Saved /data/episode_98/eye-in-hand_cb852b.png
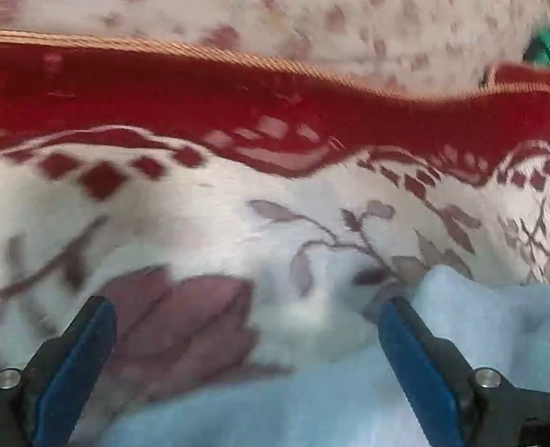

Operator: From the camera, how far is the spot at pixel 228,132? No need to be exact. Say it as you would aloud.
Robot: Two hundred eighty millimetres
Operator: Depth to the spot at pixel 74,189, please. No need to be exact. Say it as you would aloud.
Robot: One hundred ninety-one millimetres
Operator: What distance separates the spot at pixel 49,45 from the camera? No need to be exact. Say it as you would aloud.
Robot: Two hundred fourteen millimetres
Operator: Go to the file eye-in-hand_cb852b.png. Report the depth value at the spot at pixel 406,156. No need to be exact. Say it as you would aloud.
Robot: Three hundred eighty millimetres
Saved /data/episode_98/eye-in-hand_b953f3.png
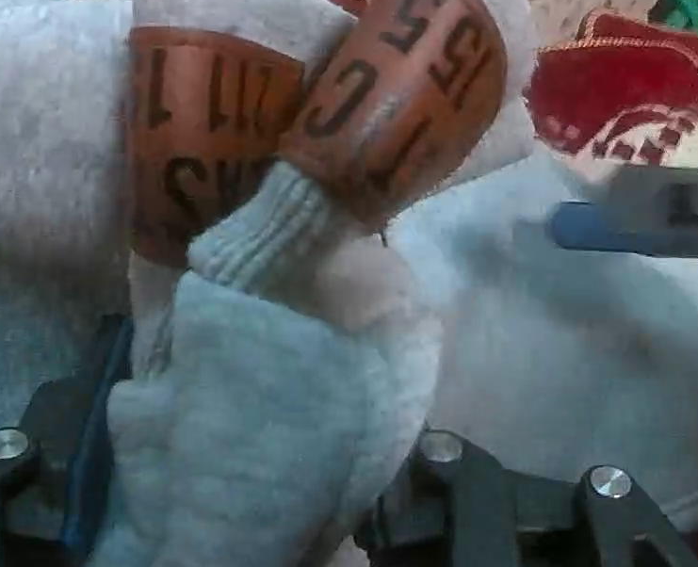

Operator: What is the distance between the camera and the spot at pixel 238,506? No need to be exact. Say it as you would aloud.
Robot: Seventy-four millimetres
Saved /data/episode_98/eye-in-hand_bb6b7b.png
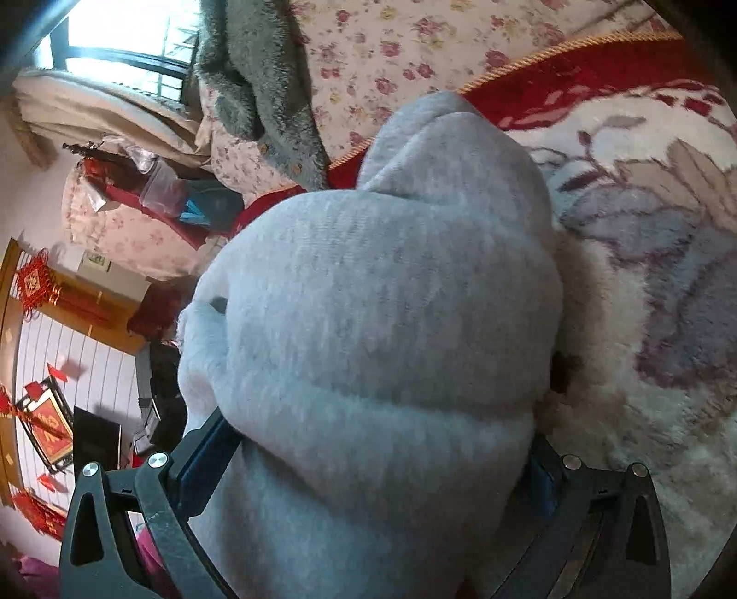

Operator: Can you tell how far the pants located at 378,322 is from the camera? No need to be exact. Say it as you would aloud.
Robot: Sixty-four millimetres
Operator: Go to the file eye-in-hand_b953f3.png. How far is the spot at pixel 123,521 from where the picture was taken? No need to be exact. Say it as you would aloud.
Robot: Eighty millimetres
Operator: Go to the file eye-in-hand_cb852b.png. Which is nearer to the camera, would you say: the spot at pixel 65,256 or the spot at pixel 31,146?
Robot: The spot at pixel 65,256
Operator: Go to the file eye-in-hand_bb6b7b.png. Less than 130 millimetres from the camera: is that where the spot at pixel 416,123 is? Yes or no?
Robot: Yes
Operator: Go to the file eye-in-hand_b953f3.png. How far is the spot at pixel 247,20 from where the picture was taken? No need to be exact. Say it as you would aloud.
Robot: Seventy-eight millimetres
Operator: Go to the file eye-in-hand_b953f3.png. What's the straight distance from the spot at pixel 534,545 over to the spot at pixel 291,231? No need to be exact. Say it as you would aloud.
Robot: Sixty millimetres
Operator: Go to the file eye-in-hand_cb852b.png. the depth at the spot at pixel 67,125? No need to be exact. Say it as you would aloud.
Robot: Two hundred twenty millimetres
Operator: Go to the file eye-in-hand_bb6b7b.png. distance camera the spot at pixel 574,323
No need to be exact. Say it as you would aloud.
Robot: Ninety-one millimetres
